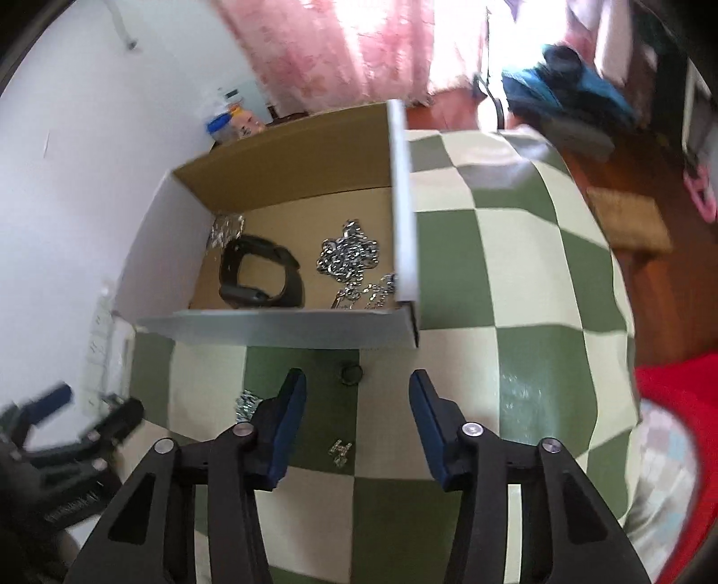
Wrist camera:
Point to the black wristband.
(258, 279)
